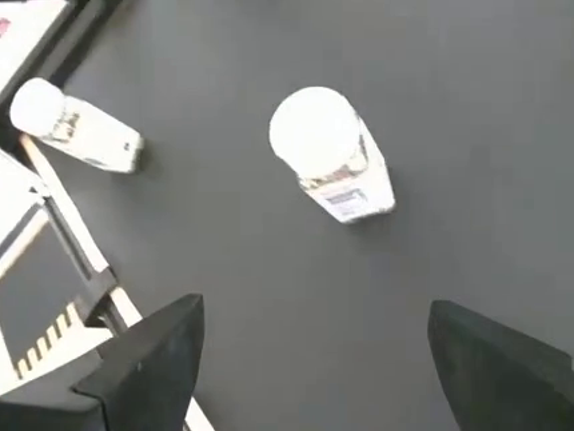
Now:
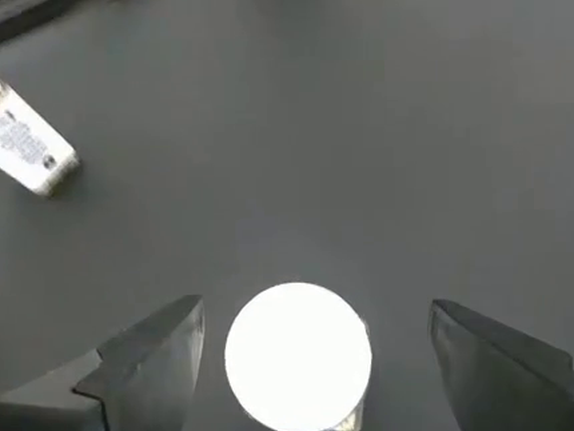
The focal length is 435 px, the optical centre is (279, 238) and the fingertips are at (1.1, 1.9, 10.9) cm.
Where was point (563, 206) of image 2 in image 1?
out of view
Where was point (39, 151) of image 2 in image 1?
[118, 140]
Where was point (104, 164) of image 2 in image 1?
[166, 142]
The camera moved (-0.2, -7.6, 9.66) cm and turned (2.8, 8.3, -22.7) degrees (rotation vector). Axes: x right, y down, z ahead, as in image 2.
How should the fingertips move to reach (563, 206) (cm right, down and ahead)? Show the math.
In image 1: out of view, so can't triangulate
Depth ~ 24.3 cm
Right of the camera ~ 16.1 cm
Down from the camera ~ -1.8 cm
From the fingertips = (right, down, depth) - fingertips = (16.1, -1.8, 24.3) - (1.1, 1.9, 10.9) = (15.0, -3.7, 13.4) cm
Is that point where the fingertips would close? no
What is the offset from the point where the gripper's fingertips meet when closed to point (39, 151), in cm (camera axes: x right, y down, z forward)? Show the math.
In image 1: (118, 140)
Lens distortion: small
With the camera's turn undone = (118, 140) rotated by (-2.8, -8.3, 22.7) degrees = (96, 87)
Parallax in y = 87 - 151 = -64 px
Pixels from centre = 87 - 238 = -151 px
Depth = (focal length * move down - pixels from centre * move ahead) / parallax = (435 * (-7.6) - (-151) * 9.66) / (-64) = (-3306 - (-1458.66)) / (-64) = -1847.34 / (-64) = 28.9 cm
Right of the camera ~ -16.1 cm
Down from the camera ~ -5.9 cm
From the fingertips = (right, down, depth) - fingertips = (-16.1, -5.9, 28.9) - (1.1, 1.9, 10.9) = (-17.2, -7.8, 18.0) cm
Is that point where the fingertips would close? no
